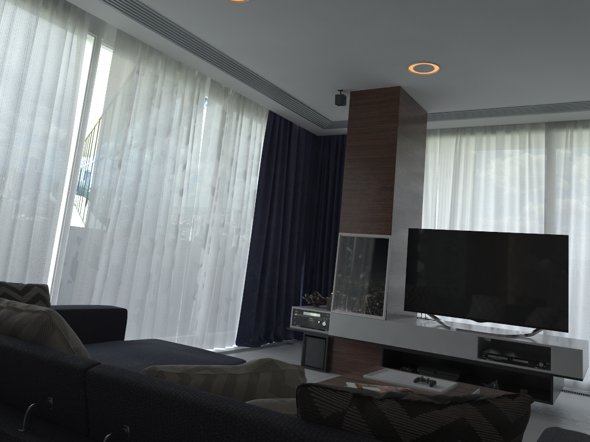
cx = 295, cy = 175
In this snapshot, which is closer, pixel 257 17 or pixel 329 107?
pixel 257 17

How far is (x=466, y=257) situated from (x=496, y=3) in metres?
2.00

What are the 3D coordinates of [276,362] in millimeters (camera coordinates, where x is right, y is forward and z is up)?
(-44, 1241, -456)

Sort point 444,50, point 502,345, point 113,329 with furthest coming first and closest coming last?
point 502,345 > point 444,50 > point 113,329

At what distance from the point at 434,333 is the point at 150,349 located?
2.17m

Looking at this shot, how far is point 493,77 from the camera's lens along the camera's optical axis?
13.8 feet

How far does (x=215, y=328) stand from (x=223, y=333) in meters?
0.15

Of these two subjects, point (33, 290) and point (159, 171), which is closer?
point (33, 290)

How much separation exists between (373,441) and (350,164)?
3.91m

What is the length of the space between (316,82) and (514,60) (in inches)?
66.5

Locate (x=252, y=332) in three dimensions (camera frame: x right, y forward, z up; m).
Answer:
(-0.45, 5.39, -1.67)

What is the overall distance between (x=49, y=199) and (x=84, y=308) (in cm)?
92

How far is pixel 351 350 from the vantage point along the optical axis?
4.33 metres

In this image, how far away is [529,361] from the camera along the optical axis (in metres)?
3.57

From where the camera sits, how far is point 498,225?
208 inches

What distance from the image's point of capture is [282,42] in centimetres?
391

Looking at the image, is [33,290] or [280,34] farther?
[280,34]

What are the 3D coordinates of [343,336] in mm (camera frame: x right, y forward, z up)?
(409, 4329, -1369)

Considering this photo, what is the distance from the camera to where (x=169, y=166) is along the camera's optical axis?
449 cm

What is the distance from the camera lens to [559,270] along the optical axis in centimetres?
376

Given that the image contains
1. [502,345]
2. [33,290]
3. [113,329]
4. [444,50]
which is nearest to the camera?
[33,290]

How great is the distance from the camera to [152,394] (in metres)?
1.04

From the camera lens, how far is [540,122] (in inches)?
209
